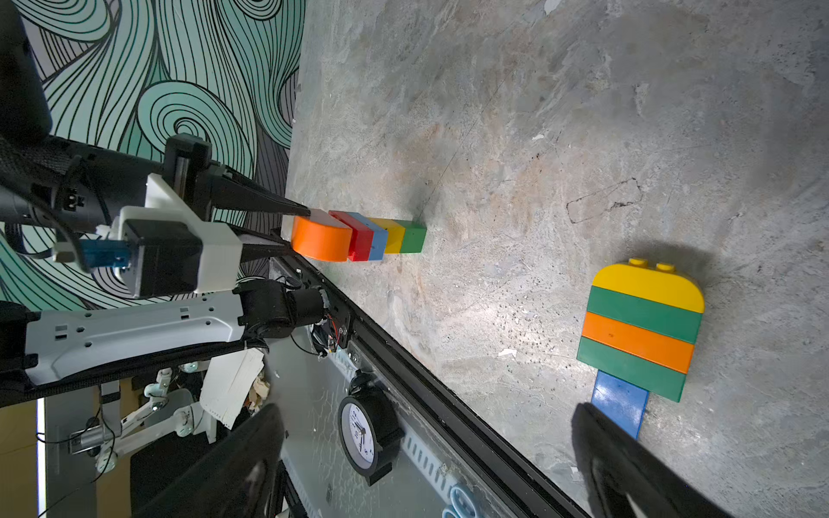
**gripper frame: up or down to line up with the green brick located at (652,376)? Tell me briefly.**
Shift down.

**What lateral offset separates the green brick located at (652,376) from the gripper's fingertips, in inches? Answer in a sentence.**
The arm's lateral step to align the jaws with the green brick located at (652,376) is 6.1 in to the right.

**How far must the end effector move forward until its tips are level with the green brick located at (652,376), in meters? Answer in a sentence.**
For the fingertips to be even with the green brick located at (652,376), the arm must advance 0.083 m.

